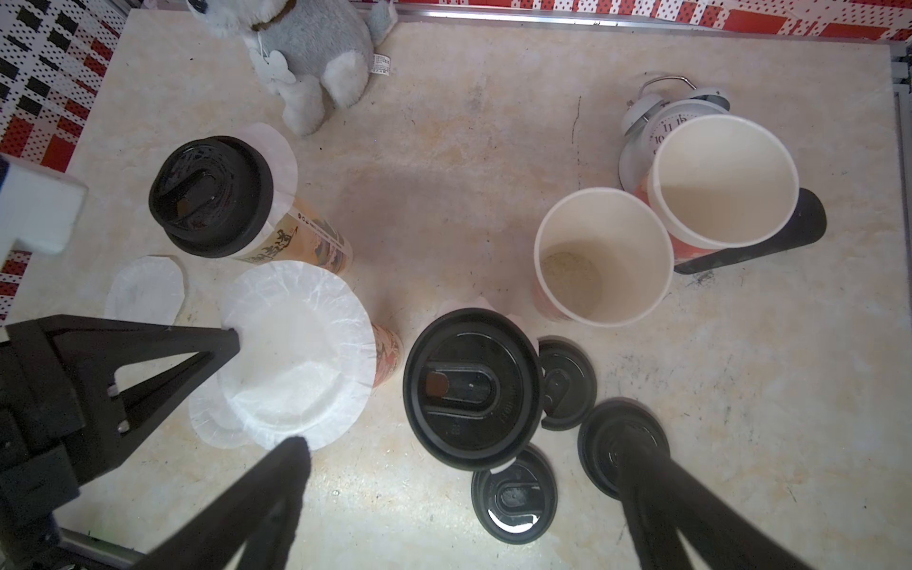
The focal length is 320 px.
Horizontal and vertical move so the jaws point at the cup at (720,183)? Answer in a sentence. Depth aside, aligning with the cup at (720,183) needs a move of 19 cm right and 4 cm up.
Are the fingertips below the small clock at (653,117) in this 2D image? Yes.
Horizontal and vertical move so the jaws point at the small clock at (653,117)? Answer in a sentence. Depth aside, aligning with the small clock at (653,117) needs a move of 21 cm right and 8 cm up.
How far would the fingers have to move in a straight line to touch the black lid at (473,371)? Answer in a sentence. The distance from the fingertips to the black lid at (473,371) is 10 cm.
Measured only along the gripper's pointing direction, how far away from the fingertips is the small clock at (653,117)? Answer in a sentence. The forward distance from the fingertips along the gripper's pointing direction to the small clock at (653,117) is 33 cm.
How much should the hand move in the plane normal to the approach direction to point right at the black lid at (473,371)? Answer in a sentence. To center the black lid at (473,371) on the tool axis, the gripper moves 1 cm right and 4 cm down.
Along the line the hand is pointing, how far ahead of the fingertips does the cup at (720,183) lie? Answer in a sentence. Depth-wise, along the approach, the cup at (720,183) lies in front of the fingers by 18 cm.
